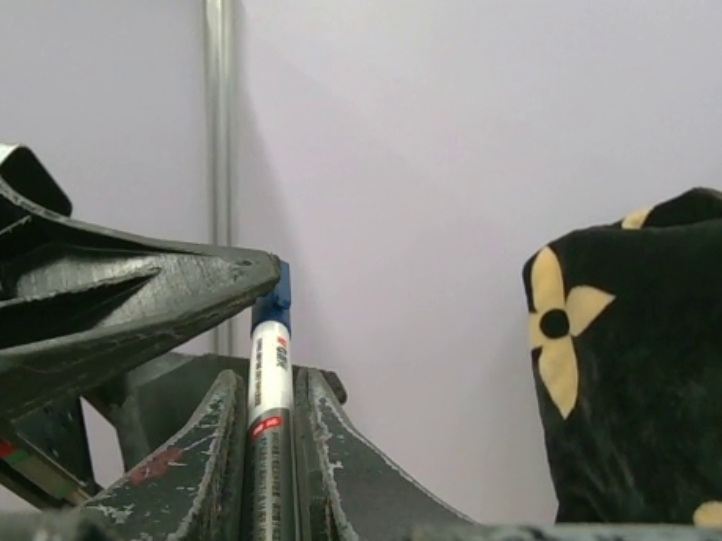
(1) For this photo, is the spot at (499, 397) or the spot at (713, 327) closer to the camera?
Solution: The spot at (713, 327).
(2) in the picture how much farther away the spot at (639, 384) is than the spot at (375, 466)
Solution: 18.1 inches.
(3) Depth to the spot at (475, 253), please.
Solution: 32.1 inches.
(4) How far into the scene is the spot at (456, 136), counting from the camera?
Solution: 32.7 inches.
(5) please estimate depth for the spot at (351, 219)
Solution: 35.6 inches.
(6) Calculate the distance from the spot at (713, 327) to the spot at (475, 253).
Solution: 12.7 inches.
